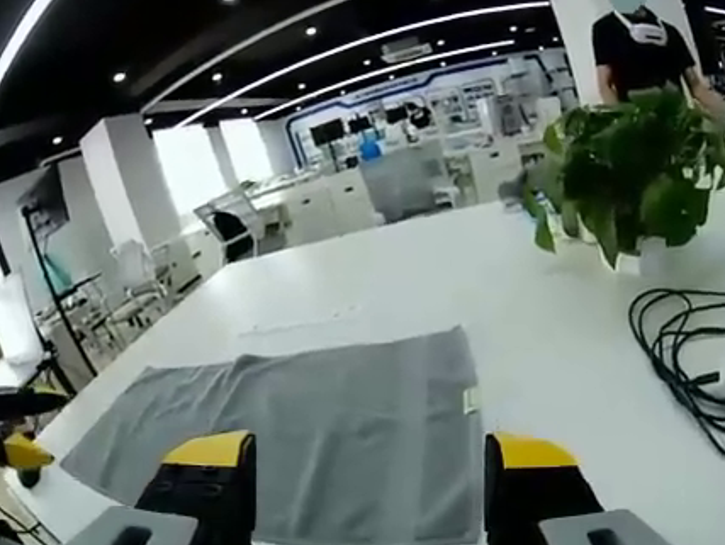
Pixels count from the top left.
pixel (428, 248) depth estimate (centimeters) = 90
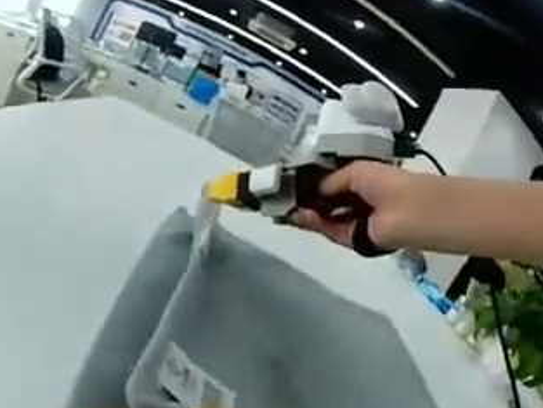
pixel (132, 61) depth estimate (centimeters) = 542
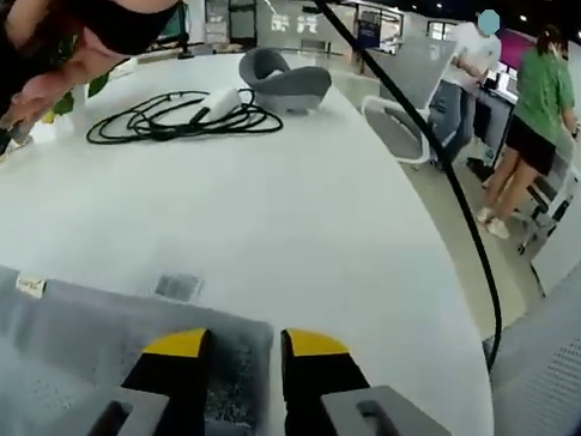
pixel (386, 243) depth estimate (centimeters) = 18
